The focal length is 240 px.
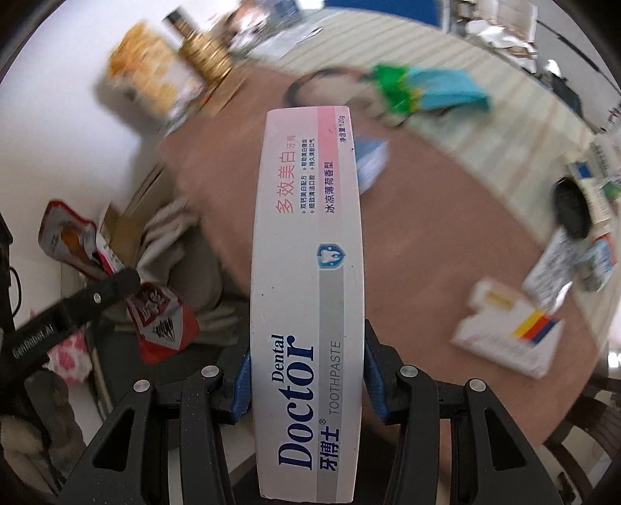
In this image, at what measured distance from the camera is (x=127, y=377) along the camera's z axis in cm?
49.5

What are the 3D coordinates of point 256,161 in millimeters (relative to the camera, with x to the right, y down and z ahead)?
(-78, -152, 326)

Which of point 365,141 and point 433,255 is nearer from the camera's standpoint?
point 433,255

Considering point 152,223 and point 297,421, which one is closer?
point 297,421

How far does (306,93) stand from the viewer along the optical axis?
33.2 cm

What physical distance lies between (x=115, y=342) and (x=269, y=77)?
0.816 metres

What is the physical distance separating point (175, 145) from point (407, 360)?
57.7 centimetres

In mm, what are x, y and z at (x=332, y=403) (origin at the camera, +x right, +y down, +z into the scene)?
(9, 53, 81)

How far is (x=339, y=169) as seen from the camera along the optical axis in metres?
0.100

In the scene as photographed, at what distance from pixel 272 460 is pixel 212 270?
667mm

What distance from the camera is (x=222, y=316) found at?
0.948 metres

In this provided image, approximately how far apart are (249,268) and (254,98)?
0.335 metres

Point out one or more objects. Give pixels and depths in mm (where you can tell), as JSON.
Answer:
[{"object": "table", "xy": [426, 241], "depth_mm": 230}, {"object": "snack bag", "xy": [164, 324]}, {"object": "toothpaste box", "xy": [307, 280], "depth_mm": 92}]

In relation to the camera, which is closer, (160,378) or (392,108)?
(392,108)

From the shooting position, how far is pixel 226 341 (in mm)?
990

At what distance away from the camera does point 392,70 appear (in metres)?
0.241

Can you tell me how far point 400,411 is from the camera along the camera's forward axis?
0.061 metres

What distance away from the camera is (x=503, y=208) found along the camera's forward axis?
0.674ft
